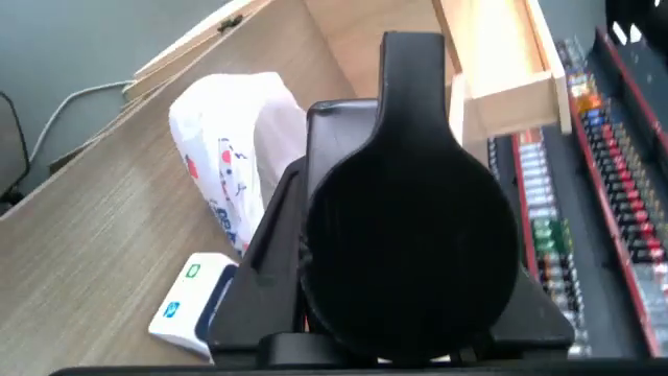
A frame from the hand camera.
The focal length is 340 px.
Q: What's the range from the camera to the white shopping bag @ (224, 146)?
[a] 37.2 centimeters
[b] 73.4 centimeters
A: [a] 37.2 centimeters
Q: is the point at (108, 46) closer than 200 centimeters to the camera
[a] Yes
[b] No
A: [a] Yes
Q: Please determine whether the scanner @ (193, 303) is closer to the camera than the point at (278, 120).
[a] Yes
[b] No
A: [a] Yes
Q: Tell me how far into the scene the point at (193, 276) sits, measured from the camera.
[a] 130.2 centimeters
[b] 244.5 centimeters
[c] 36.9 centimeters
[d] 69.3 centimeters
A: [c] 36.9 centimeters
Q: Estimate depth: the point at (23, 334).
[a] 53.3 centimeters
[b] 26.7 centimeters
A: [b] 26.7 centimeters
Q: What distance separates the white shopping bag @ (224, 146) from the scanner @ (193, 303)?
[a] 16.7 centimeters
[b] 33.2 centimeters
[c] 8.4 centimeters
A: [a] 16.7 centimeters
